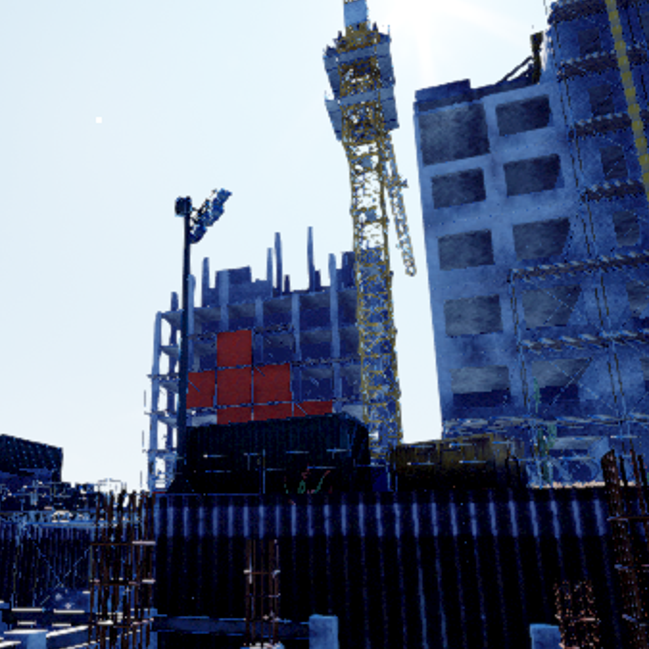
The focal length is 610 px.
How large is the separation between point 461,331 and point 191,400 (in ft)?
98.8

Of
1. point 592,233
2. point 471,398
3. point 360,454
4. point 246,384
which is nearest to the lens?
point 360,454

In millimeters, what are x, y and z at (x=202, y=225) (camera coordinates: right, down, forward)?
(-5192, -4064, 25382)

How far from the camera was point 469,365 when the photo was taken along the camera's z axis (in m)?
34.5

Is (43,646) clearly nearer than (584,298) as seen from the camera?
Yes

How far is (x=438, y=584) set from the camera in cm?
1674

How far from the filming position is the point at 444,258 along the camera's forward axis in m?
41.4

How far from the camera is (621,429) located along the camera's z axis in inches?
1254

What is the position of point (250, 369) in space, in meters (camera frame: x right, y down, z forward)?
(-7.68, 4.65, 61.00)

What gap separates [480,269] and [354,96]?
2476 cm

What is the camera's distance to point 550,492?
17.0 meters

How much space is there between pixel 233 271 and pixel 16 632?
220 ft

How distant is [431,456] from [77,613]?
1160 cm

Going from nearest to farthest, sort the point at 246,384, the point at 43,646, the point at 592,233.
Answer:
the point at 43,646 → the point at 592,233 → the point at 246,384

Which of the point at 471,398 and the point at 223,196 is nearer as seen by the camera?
the point at 223,196

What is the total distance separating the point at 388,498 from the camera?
1787 centimetres

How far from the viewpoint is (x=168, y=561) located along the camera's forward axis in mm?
18309

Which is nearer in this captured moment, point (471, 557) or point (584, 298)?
point (471, 557)

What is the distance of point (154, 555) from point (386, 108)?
4646 cm

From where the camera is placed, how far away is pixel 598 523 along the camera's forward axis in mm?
16577

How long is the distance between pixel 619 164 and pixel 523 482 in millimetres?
27524

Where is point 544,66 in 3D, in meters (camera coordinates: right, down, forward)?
(13.27, -15.93, 41.91)

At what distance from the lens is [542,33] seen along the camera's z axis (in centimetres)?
4164
